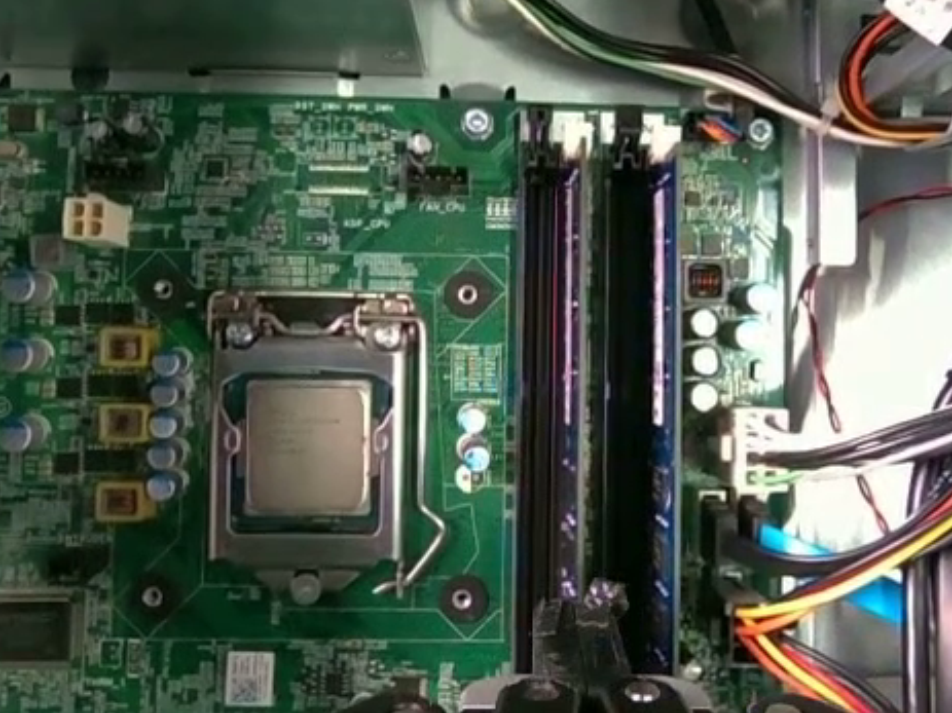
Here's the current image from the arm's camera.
Can I get the width of the processor socket? Give it in centimetres. Roughly is fine. Digits only.
=> 3
Not the pixel distance, the real one: how far is the green circuit board at pixel x=305, y=183 from the processor socket at pixel x=313, y=453? Give it in centimetres. Roughly is fine. Digits only.
=> 7
